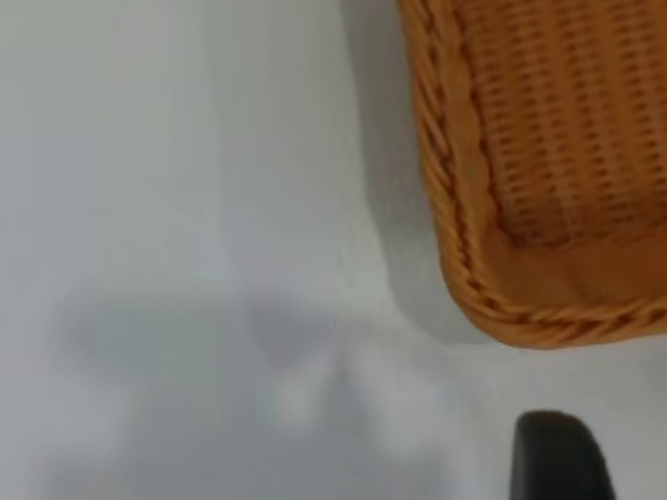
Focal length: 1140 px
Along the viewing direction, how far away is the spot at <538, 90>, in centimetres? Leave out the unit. 49.8
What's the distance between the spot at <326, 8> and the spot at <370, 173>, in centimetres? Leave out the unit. 7.6
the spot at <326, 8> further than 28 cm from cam yes
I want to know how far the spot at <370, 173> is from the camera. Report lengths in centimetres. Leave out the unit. 50.3
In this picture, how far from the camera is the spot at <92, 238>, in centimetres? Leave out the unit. 49.4
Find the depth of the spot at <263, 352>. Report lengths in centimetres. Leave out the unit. 49.4
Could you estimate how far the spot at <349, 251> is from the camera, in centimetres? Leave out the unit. 50.0
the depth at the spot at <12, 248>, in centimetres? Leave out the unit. 49.2
